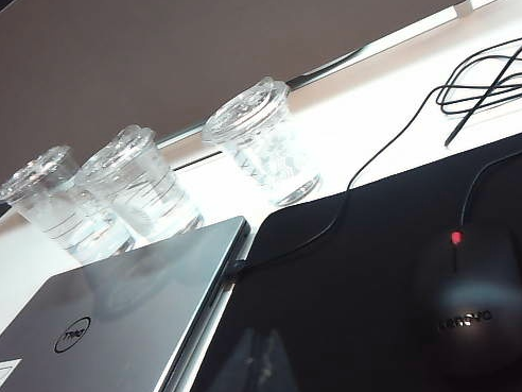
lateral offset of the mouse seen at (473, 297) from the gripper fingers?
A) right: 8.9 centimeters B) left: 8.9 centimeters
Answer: A
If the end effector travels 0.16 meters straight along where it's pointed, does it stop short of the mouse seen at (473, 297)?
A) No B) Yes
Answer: A
